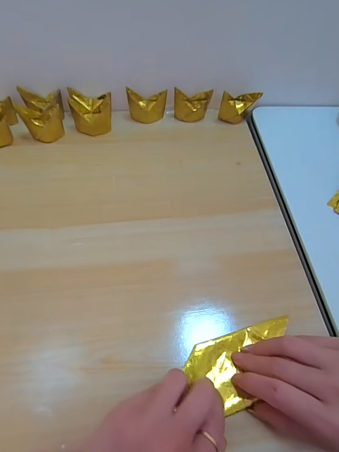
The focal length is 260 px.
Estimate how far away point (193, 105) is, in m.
0.388
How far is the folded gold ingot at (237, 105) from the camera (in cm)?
40.1
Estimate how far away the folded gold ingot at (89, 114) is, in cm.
38.3
